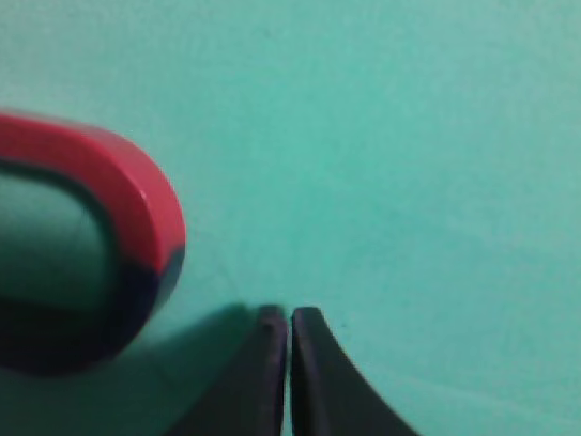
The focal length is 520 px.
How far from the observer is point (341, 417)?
0.075 metres

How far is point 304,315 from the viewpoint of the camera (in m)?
0.109

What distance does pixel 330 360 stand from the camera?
0.299 ft

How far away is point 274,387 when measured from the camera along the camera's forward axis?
3.32 inches

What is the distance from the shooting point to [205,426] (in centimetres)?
7.1

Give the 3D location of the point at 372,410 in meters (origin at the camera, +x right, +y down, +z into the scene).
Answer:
(0.012, 0.027, 0.077)

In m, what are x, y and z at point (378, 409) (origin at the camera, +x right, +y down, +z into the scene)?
(0.013, 0.027, 0.077)

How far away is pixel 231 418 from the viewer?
7.4cm

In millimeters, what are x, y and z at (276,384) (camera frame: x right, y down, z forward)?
(-2, 27, 87)

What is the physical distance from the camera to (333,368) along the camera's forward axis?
89 millimetres

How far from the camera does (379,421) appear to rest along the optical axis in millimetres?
74

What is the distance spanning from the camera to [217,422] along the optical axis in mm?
73
